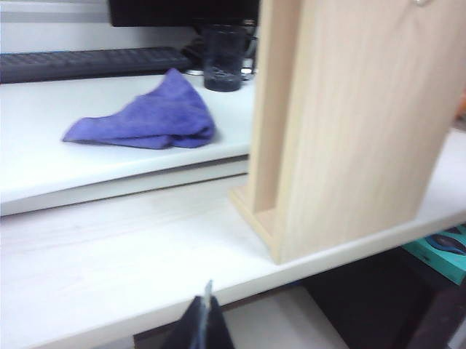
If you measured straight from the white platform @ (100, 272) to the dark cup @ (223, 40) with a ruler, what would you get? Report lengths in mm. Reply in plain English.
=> I'd say 408 mm.
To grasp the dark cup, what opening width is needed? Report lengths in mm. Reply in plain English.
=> The dark cup: about 66 mm.
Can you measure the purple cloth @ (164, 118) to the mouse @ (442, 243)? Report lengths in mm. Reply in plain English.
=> Roughly 714 mm in a straight line.
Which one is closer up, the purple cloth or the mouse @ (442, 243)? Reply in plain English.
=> It looks like the purple cloth is nearer.
